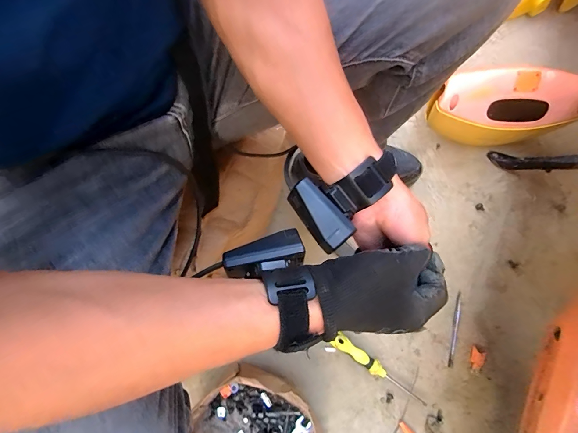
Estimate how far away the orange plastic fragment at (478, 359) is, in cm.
58.1
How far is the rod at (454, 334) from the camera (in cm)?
59.2
